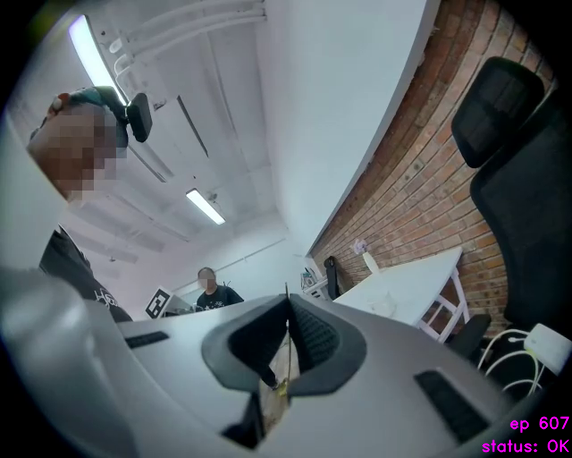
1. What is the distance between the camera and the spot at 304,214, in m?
2.02 meters
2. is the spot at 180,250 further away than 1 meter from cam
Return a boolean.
true
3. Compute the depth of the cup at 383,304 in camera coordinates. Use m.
0.42 meters
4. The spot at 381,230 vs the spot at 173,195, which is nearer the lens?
the spot at 381,230
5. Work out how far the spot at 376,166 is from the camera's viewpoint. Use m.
0.73 meters
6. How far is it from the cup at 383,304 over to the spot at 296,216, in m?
2.14 meters
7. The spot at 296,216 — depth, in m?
2.48 meters
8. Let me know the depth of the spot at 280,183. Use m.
2.52 meters
